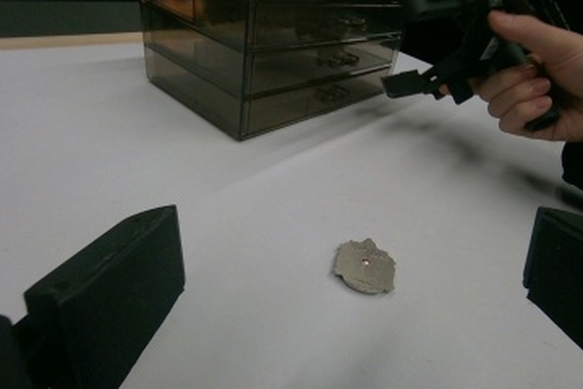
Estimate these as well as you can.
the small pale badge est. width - 3 centimeters
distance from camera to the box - 25 centimeters
